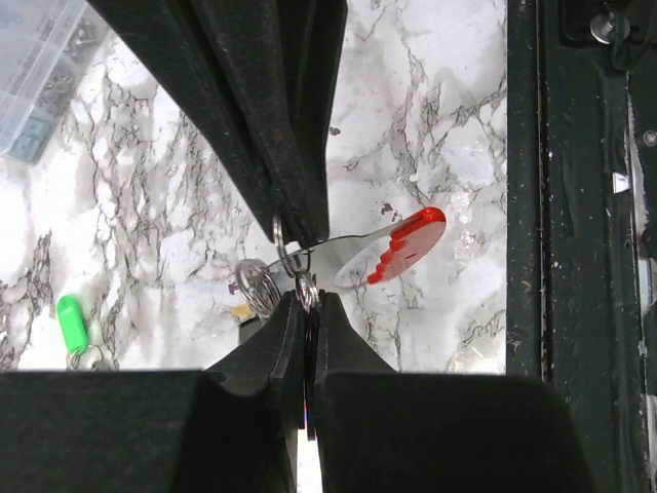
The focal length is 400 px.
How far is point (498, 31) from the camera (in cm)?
34.0
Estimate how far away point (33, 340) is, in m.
0.322
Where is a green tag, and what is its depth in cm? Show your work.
Pixel: (71, 321)
Edges: (65, 295), (80, 354)
Size in the image = sqrt((80 - 65)^2 + (354 - 295)^2) = 61 px
Actual size: about 5.0 cm
Distance from the camera = focal length * actual size / size in the image = 400 * 5.0 / 61 = 32.8 cm
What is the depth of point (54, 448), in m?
0.031
